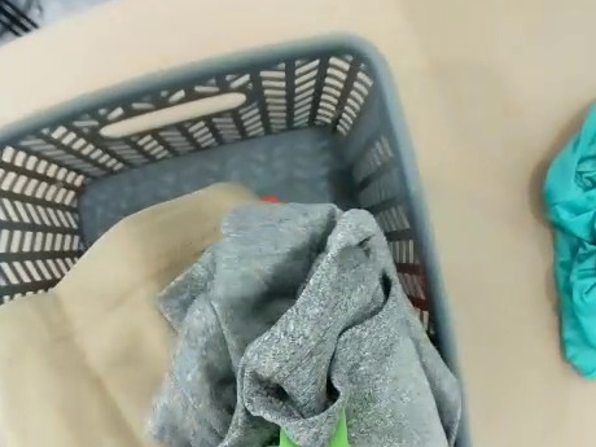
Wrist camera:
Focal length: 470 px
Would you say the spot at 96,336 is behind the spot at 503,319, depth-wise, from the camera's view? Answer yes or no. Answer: no
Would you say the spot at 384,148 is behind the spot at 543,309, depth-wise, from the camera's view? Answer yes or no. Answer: no
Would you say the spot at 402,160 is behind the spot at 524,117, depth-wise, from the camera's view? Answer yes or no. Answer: no
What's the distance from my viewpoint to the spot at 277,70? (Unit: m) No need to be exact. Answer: That's 0.22 m.
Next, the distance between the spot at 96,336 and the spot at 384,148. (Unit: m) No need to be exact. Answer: I'd say 0.16 m.
